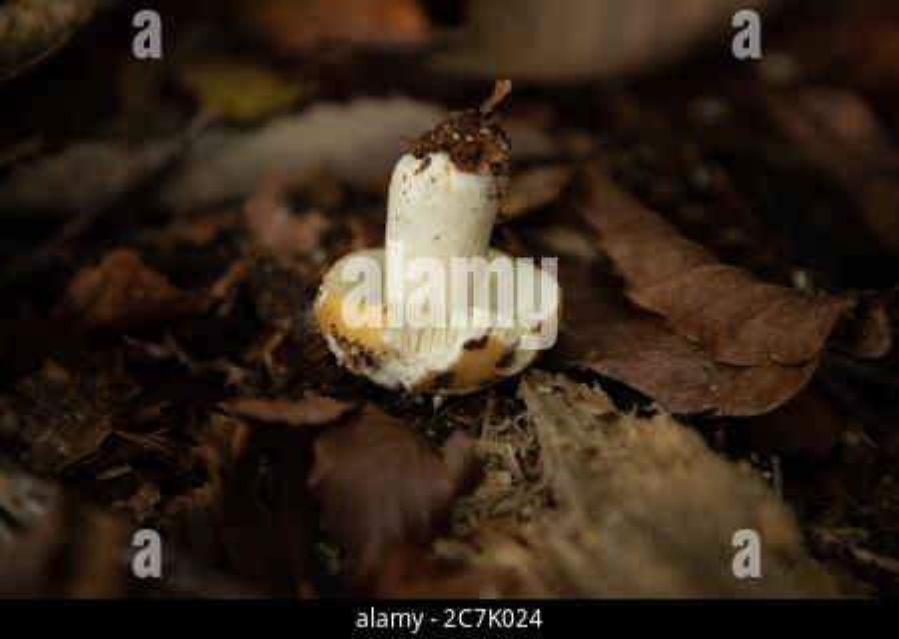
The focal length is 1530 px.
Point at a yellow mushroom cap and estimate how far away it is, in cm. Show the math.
Position in the image: (434, 344)
Edges: (322, 332), (552, 332)
Size in pixels = 552 - 322 = 230 px
Actual size: about 4.8 cm
Depth = focal length * actual size / size in pixels = 1530 * 4.8 / 230 = 31.9 cm
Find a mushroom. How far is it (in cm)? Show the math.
Position in the image: (440, 272)
Edges: (412, 392), (496, 84)
Size in pixels = sqrt((496 - 412)^2 + (392 - 84)^2) = 319 px
Actual size: about 6.6 cm
Depth = focal length * actual size / size in pixels = 1530 * 6.6 / 319 = 31.7 cm
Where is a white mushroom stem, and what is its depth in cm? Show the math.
Position in the image: (436, 224)
Edges: (410, 344), (452, 160)
Size in pixels = sqrt((452 - 410)^2 + (344 - 160)^2) = 189 px
Actual size: about 3.9 cm
Depth = focal length * actual size / size in pixels = 1530 * 3.9 / 189 = 31.6 cm
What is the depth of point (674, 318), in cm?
33.8
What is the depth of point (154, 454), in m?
0.33
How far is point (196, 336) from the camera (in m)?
0.36
